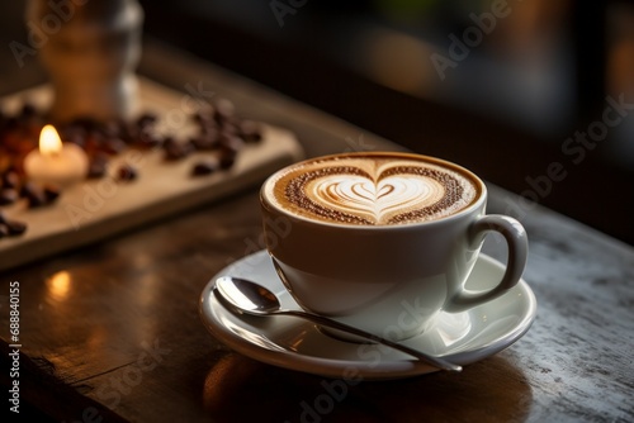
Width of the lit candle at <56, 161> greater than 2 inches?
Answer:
no
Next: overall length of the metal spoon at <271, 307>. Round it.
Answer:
5 inches
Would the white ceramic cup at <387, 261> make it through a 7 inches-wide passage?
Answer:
yes
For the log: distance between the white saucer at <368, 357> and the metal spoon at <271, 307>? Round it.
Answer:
2 inches
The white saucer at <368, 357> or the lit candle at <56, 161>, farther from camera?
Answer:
the lit candle
